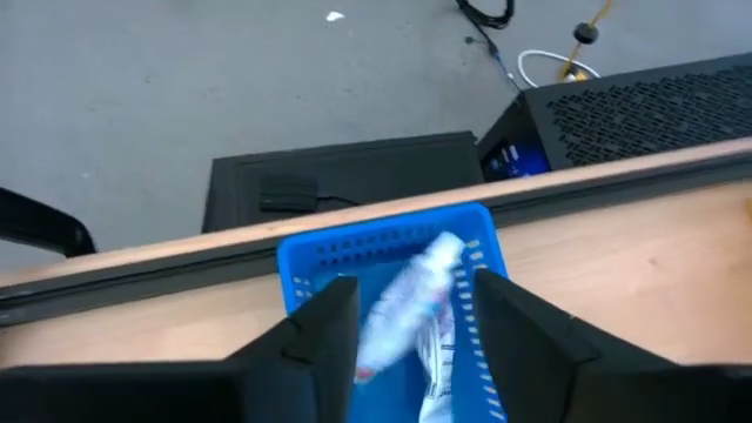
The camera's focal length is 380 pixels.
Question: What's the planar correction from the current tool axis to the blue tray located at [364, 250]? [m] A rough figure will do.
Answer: left: 0.02 m / down: 0.04 m

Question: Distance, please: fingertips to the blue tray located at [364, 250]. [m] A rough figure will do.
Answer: around 0.11 m

